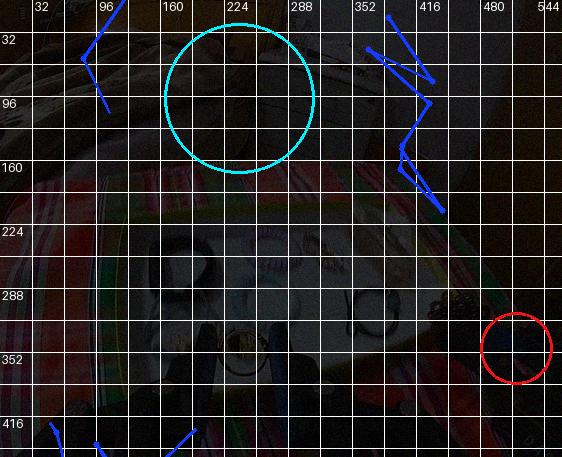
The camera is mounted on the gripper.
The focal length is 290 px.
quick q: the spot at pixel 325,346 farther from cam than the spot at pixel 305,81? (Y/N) N
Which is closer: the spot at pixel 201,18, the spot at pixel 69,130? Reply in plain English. The spot at pixel 69,130 sits closer.
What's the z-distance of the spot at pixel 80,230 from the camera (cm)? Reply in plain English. About 22.0 centimetres.
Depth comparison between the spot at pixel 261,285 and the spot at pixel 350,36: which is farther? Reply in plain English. The spot at pixel 350,36 lies farther out.
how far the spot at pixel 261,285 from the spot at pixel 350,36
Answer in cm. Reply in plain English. Just about 126.2 centimetres.
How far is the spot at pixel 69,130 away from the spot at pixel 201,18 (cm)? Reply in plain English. Approximately 102.0 centimetres.
